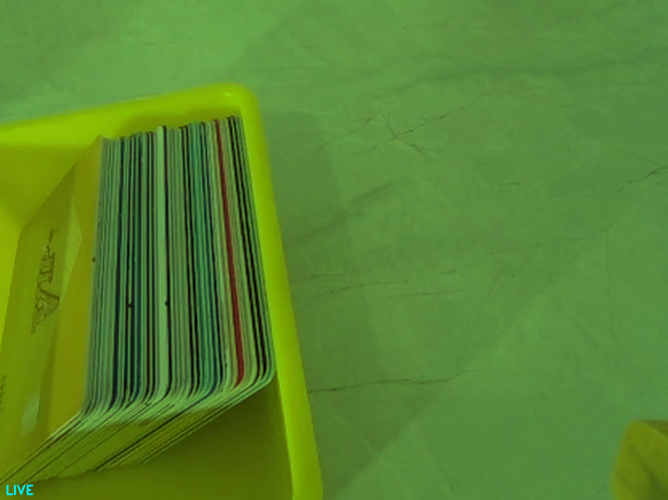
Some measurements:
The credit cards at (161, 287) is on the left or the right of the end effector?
left
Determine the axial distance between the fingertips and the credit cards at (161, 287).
approximately 5.7 cm
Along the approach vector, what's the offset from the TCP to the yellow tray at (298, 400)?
approximately 2.9 cm
